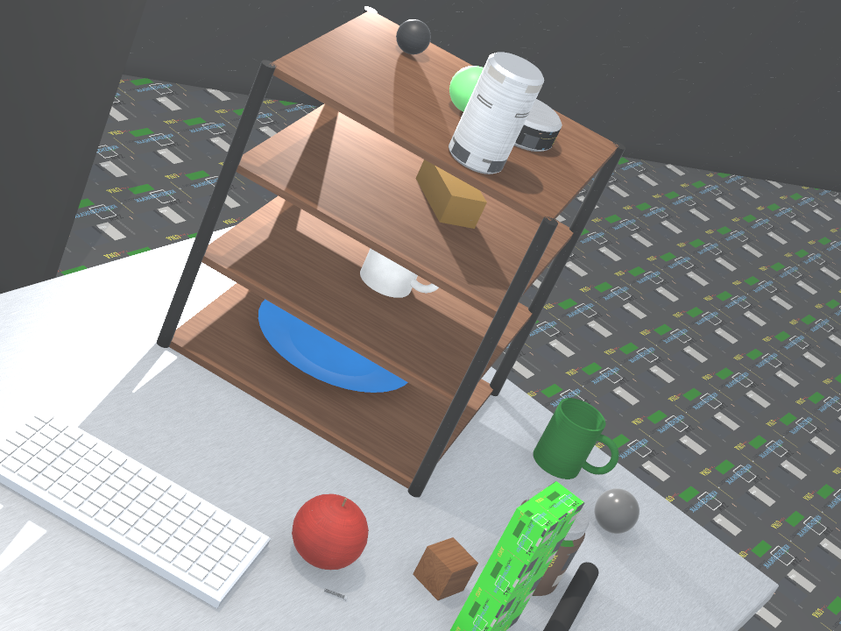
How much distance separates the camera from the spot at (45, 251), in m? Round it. 3.3
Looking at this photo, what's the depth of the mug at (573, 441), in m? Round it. 2.1
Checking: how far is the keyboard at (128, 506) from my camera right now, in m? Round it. 1.7
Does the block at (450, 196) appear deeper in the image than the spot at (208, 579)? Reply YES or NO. YES
